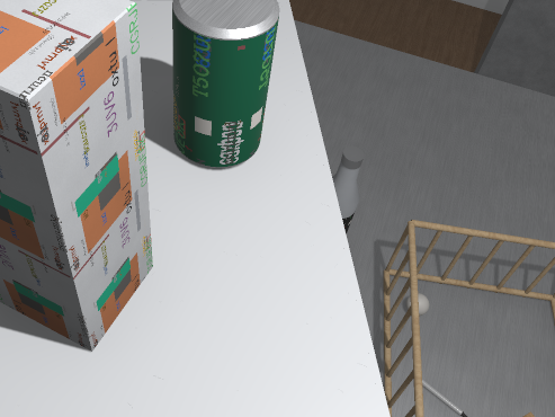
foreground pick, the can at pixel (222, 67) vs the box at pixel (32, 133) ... the box
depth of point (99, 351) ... 35 cm
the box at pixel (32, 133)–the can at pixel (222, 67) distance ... 18 cm
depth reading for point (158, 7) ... 56 cm
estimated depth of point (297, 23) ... 144 cm
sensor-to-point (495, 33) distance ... 234 cm
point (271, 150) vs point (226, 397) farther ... point (271, 150)
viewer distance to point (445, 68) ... 140 cm
